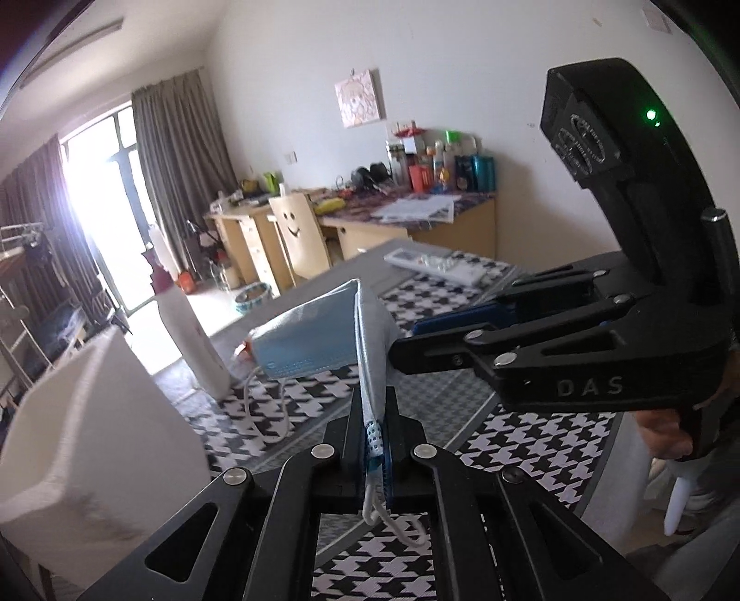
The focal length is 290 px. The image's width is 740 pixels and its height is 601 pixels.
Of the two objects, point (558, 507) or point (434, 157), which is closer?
point (558, 507)

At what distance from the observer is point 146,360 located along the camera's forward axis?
181.4 cm

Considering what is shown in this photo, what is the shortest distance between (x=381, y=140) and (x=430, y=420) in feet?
4.761

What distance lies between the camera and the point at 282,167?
2094mm

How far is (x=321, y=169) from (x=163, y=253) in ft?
8.402

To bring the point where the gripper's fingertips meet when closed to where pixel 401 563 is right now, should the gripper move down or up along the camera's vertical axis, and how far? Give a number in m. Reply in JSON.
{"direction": "down", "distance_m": 0.135}

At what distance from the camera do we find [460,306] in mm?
385

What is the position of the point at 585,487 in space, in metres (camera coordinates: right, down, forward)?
(0.171, 0.133, 0.151)

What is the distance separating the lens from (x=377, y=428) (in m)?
0.091

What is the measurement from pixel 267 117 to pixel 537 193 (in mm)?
2201

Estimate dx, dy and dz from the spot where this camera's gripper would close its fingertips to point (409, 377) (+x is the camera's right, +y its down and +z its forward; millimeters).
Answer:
(39, 24, 165)

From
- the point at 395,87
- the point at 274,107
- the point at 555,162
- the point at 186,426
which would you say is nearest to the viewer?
the point at 186,426

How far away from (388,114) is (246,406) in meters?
1.423

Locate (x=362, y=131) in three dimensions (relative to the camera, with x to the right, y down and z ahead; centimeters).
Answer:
(-5.3, -104.5, 131.6)

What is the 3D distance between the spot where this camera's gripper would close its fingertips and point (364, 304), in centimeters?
4.3

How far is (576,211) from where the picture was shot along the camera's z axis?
78.6cm

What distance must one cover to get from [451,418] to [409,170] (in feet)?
3.715

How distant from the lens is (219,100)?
228.3cm

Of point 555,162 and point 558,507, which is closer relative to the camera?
point 558,507

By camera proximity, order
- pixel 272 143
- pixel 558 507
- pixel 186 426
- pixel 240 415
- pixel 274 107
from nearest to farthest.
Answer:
pixel 558 507 → pixel 186 426 → pixel 240 415 → pixel 274 107 → pixel 272 143

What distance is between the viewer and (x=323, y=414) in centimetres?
27.3

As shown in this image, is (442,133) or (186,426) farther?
(442,133)

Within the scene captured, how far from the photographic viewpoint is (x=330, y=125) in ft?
4.732

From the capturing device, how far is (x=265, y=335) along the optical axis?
17.6 cm

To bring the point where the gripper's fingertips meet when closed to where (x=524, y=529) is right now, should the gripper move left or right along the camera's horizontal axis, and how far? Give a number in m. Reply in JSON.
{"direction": "right", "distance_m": 0.035}

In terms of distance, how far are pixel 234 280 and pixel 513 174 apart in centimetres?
249.7

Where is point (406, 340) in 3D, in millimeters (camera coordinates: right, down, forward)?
(16, 9, 132)
